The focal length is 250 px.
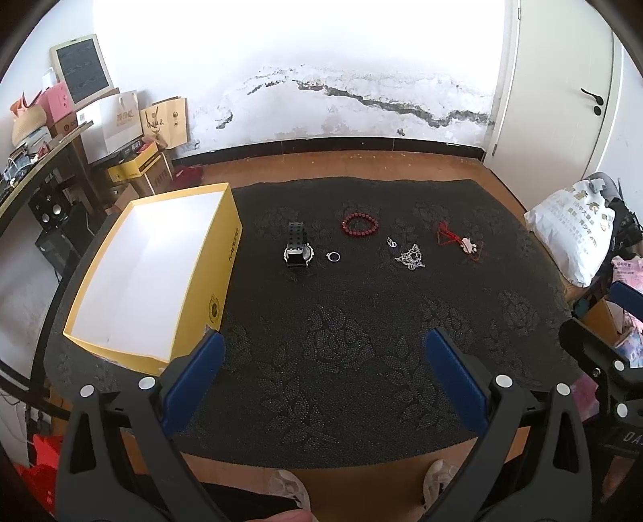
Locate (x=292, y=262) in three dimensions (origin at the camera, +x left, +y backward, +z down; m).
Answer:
(0.046, -0.375, 0.003)

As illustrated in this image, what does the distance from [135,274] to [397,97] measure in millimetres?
1694

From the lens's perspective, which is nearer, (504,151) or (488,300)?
(488,300)

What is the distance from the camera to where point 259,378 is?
0.937 feet

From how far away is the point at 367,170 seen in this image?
1.448 meters

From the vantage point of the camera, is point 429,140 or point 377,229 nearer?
point 377,229

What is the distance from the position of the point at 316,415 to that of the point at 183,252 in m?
0.371

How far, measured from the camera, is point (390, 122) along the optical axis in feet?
4.794

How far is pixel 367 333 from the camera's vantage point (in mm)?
326

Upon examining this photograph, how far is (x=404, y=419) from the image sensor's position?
0.245 meters

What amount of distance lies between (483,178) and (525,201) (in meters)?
0.359

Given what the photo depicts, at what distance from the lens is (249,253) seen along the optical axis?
425mm

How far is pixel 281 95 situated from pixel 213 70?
493 mm

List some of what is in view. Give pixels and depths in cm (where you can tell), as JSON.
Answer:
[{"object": "small ring", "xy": [334, 257]}, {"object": "yellow box", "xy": [225, 257], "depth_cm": 36.7}, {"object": "dark mat", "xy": [362, 361], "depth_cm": 29.9}, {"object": "silver chain", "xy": [410, 257]}, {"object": "red bead bracelet", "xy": [361, 225]}, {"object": "black watch", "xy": [296, 249], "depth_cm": 36.2}]

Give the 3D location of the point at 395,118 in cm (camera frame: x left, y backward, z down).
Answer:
(-50.2, -143.6, -97.8)

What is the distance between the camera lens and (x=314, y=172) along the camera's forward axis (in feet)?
4.732

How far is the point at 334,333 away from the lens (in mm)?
328
